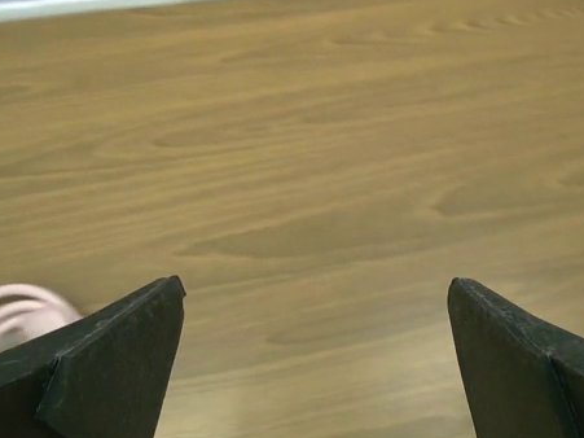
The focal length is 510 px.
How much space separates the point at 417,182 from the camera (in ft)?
1.267

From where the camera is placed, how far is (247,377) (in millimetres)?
325

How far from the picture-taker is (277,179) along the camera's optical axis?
1.263 feet

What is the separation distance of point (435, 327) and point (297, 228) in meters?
0.120

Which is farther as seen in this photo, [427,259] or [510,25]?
[510,25]

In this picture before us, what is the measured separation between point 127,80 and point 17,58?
9.0 centimetres

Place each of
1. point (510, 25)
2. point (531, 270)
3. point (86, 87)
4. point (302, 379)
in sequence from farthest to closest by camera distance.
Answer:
point (510, 25), point (86, 87), point (531, 270), point (302, 379)

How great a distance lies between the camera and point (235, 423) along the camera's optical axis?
314 mm

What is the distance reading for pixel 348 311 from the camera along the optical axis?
344mm

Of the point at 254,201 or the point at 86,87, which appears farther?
the point at 86,87

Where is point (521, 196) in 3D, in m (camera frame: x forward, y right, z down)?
(0.383, 0.180, -0.018)

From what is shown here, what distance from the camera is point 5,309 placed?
32.9 centimetres

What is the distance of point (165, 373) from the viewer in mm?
139

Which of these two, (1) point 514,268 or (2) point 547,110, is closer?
(1) point 514,268

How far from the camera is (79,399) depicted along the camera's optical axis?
9.5 cm

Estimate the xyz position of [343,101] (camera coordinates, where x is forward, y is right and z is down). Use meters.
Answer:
(0.416, 0.043, -0.096)

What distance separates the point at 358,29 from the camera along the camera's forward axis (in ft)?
1.472

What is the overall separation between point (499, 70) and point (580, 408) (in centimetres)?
42.2

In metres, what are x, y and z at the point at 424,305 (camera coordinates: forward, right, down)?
(0.346, 0.092, 0.060)

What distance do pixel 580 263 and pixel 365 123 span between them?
19.7 centimetres

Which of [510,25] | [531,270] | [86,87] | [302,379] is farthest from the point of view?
[510,25]

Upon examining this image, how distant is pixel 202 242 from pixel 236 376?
0.314ft

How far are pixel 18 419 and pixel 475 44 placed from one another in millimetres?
461
